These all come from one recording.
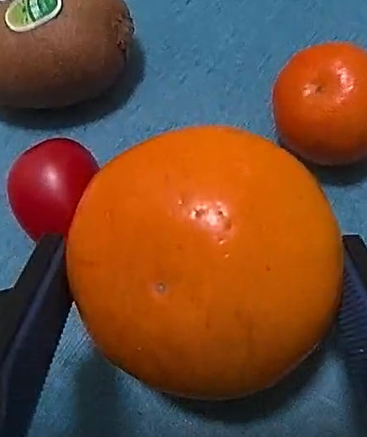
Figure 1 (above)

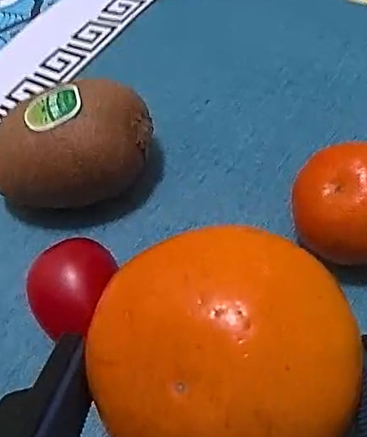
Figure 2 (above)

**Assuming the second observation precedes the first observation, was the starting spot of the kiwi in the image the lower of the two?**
Yes.

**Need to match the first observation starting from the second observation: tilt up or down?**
Down.

